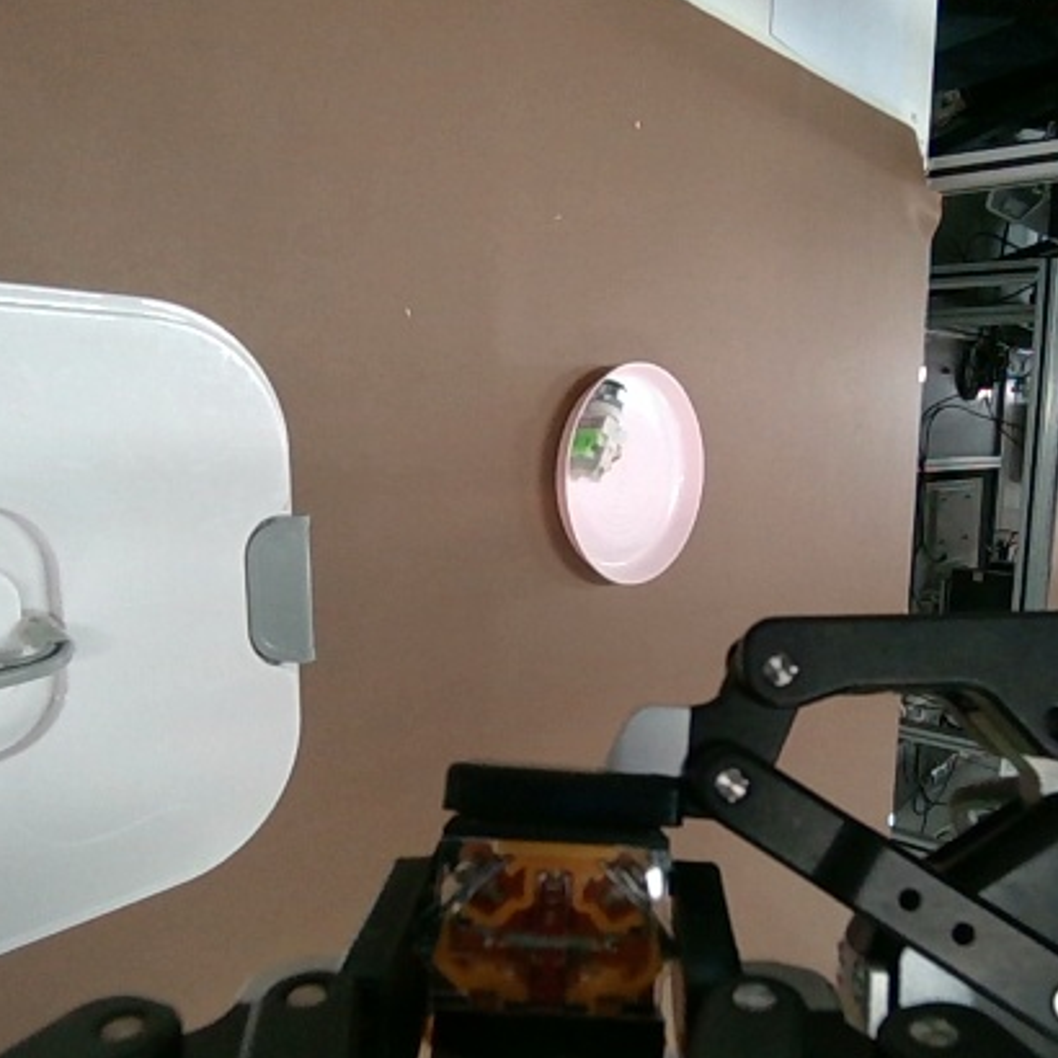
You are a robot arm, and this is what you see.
What's the switch's width, in meters?
Answer:
0.030 m.
Tell me how far into the scene the box sits, measured from the camera. Measure in meters.
Answer:
0.344 m.
Could you estimate how far the pink plate is from the camera, in meters?
Answer:
0.833 m.
